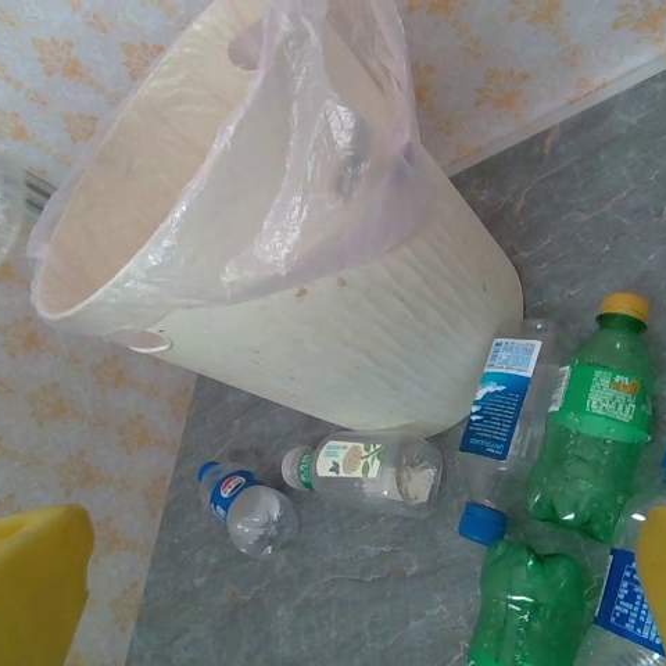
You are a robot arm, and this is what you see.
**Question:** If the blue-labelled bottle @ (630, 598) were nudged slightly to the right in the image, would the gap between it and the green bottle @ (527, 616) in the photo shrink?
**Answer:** No

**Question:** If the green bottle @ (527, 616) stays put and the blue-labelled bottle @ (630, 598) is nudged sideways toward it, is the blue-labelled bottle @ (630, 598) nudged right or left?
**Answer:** Left

